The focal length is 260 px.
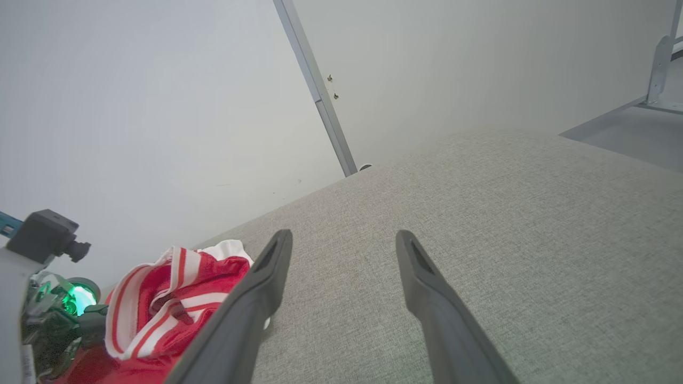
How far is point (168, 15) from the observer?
0.43 meters

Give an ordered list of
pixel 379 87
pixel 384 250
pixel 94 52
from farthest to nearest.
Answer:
pixel 379 87 → pixel 94 52 → pixel 384 250

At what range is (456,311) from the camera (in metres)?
0.07

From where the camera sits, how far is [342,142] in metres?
0.64

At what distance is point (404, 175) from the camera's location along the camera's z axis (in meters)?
0.35

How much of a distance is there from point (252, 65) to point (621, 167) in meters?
0.55

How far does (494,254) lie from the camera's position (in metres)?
0.20

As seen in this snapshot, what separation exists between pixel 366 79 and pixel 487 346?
2.033 ft

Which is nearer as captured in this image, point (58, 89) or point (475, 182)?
point (475, 182)

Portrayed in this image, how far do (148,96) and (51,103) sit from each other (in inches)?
6.58

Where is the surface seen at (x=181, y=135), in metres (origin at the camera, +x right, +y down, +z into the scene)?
(-0.313, -0.115, 0.514)

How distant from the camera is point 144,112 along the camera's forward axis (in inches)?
19.11

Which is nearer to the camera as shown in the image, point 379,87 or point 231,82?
point 231,82

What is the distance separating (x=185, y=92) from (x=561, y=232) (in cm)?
58.6

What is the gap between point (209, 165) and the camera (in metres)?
0.55

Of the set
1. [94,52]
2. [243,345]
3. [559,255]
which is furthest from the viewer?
[94,52]

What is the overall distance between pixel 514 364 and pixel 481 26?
713 millimetres

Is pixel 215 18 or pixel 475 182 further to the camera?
pixel 215 18

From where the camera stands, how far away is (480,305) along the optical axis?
6.85 inches

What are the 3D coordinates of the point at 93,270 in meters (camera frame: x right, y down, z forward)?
(-0.561, 0.174, 0.580)

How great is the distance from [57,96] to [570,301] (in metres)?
0.75

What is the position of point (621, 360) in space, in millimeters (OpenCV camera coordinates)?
(147, 86, 128)

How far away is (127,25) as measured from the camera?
1.397 feet
